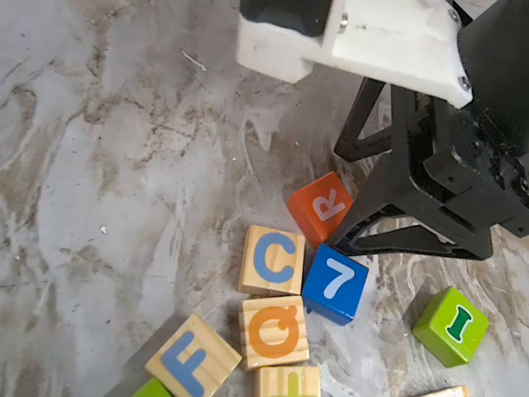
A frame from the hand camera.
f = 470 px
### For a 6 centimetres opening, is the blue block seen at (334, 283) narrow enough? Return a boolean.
True

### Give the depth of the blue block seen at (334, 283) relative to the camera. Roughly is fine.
Approx. 9 inches.

